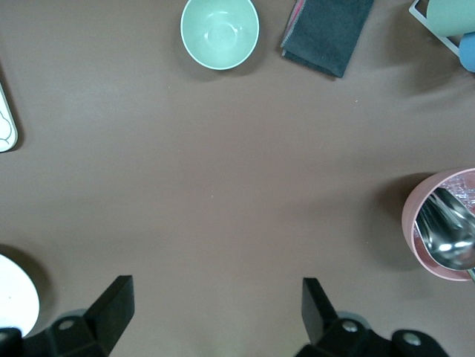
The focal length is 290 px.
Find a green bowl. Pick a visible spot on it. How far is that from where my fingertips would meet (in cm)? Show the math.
Where the fingertips would meet: pixel (220, 284), depth ≈ 16.4 cm
Green bowl: pixel (220, 29), depth ≈ 47.6 cm
Ahead = object depth - fingertip depth = 47.6 - 16.4 = 31.2 cm
Right of the fingertips ≈ -2.1 cm
Down from the fingertips ≈ -31.0 cm
Straight-line distance = √(ahead² + right² + down²) = √(31.2² + (-2.1)² + (-31.0)²) = 44.0 cm
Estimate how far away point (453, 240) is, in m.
0.493
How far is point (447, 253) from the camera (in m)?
0.495
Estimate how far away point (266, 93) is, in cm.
50.9
